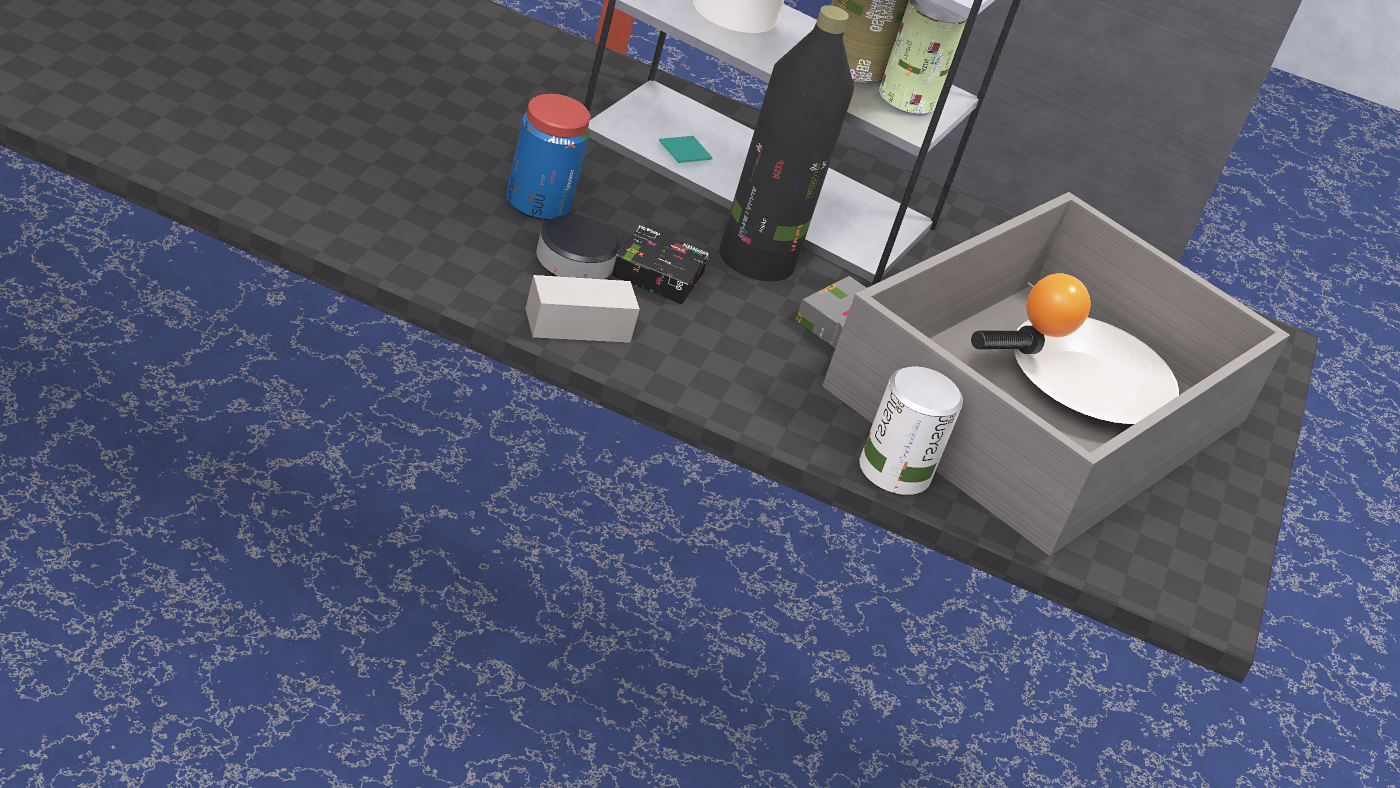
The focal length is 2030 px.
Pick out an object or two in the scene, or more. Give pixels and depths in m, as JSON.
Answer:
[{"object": "box", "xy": [660, 264], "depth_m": 2.154}, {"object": "can", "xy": [577, 247], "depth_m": 2.129}]

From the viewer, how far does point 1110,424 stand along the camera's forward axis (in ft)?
7.117

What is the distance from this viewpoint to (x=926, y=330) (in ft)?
7.200

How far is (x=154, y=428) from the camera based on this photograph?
2.976 m

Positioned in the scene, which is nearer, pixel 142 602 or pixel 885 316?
pixel 885 316

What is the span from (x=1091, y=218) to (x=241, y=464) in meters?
1.337

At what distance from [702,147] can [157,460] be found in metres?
1.025

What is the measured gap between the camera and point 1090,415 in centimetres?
212.9

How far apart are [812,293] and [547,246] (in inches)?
12.07

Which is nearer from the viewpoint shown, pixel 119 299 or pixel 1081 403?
pixel 1081 403

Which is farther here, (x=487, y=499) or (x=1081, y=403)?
(x=487, y=499)

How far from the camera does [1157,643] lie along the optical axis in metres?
1.949

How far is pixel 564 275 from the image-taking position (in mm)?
2130

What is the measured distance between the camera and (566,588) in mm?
2923

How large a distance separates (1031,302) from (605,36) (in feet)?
1.873

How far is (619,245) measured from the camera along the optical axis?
2.158 meters

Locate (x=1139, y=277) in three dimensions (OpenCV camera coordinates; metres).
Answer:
(0.491, -0.130, 2.263)

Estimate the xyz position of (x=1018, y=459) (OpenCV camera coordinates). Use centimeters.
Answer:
(30.8, 6.3, 196.1)
